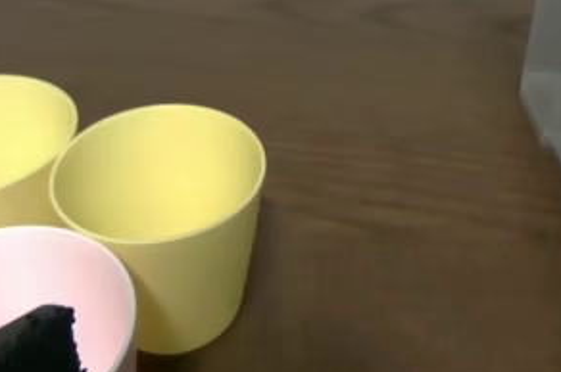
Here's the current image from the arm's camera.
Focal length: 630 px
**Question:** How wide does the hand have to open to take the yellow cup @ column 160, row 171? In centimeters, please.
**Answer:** 6.3

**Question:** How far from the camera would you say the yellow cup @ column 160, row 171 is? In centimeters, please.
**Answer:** 27.4

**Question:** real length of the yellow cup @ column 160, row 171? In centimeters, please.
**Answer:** 9.5

